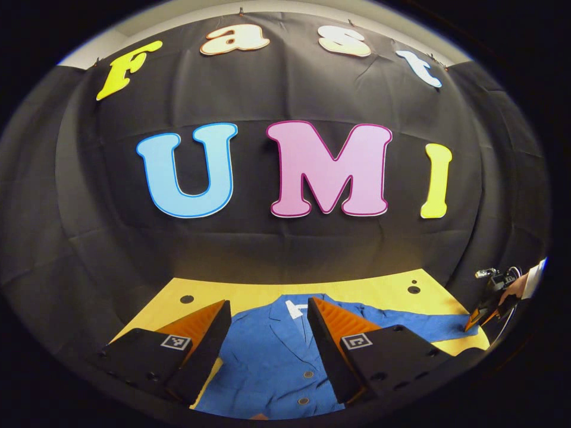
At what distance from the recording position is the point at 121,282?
0.543 metres

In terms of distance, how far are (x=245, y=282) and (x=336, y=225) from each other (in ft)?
1.341

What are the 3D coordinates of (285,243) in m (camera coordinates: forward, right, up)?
(0.607, 0.002, -0.108)

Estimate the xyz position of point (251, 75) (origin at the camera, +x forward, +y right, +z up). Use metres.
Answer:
(0.412, -0.086, 0.467)

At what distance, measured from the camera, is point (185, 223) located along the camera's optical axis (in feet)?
1.854

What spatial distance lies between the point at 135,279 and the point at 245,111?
88.6cm

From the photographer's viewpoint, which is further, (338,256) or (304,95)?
(338,256)

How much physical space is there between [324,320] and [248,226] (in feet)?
1.618

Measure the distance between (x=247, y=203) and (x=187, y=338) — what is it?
0.497m

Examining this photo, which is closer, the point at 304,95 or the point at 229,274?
the point at 304,95

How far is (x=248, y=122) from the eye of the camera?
45.8 centimetres

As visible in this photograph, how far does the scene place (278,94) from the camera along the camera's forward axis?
43.5 centimetres

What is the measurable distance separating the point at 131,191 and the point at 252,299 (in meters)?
0.610

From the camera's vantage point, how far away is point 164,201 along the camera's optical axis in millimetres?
518

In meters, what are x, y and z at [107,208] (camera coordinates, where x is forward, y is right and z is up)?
(0.505, -0.692, 0.030)

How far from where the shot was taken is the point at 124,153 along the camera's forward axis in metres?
0.450

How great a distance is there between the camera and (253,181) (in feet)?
1.702

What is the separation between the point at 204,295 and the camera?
589 mm

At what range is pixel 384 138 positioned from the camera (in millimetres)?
472

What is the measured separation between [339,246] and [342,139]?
15.21 inches
